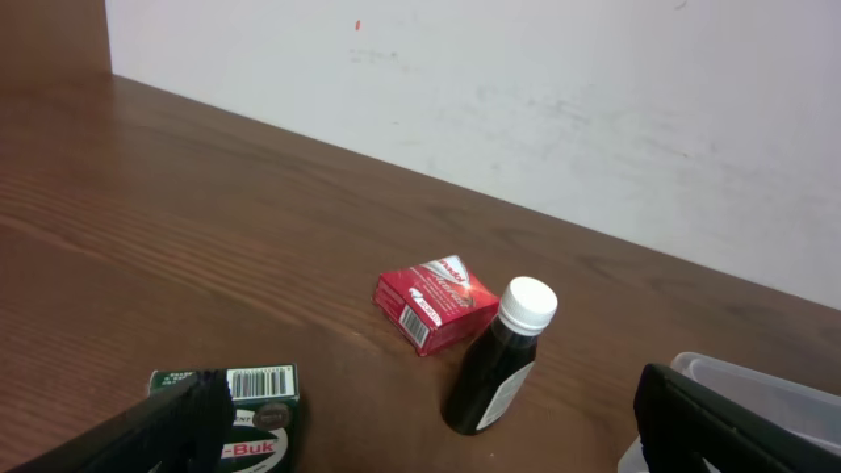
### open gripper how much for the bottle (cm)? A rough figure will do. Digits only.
4

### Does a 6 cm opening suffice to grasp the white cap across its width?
Yep.

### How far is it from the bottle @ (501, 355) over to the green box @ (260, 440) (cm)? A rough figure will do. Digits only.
14

